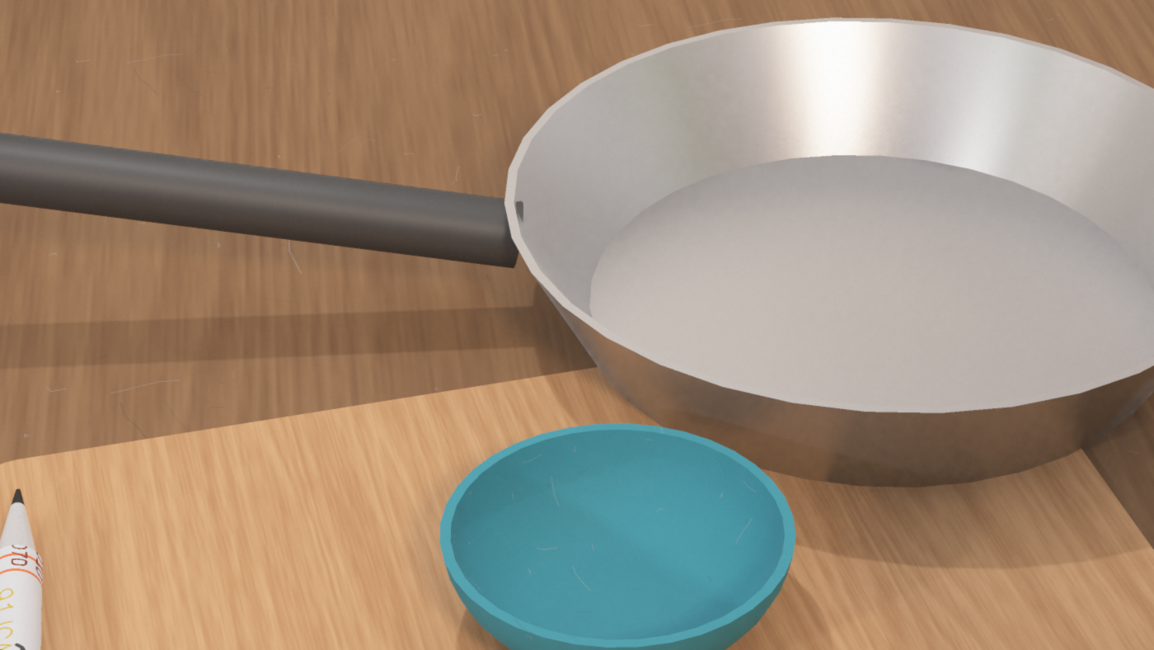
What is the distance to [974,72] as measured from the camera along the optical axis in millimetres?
914

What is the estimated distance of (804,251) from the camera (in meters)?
0.872

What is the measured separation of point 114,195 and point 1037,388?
0.294 metres

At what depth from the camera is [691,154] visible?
0.909 m

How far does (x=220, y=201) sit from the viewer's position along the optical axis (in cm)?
80.4

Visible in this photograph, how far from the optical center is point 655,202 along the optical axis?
0.898 metres

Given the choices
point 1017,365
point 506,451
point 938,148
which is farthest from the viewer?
point 938,148

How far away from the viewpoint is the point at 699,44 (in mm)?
910

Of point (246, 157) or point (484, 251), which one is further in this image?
point (246, 157)

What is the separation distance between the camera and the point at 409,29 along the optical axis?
1018mm

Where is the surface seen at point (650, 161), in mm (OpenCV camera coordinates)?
(26, -57, 899)

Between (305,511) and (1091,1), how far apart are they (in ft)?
1.429

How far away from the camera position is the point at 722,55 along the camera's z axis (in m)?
0.914

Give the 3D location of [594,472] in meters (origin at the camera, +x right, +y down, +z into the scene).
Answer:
(0.005, 0.043, 0.746)

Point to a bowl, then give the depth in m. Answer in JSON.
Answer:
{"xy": [617, 541], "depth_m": 0.742}

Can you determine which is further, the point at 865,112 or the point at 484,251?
the point at 865,112

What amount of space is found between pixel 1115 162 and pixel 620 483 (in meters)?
0.242

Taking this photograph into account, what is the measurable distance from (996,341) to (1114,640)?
14.1 cm
